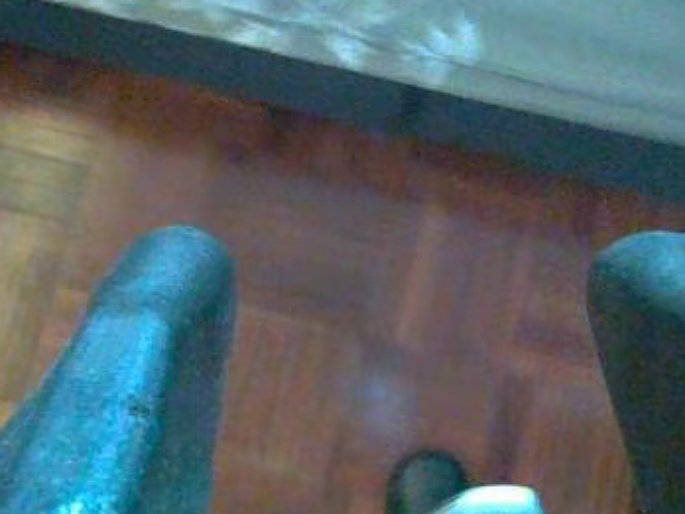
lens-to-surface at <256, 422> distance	26.5 in
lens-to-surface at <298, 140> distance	27.1 in
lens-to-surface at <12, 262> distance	26.8 in
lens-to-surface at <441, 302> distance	26.7 in
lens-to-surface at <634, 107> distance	18.0 in
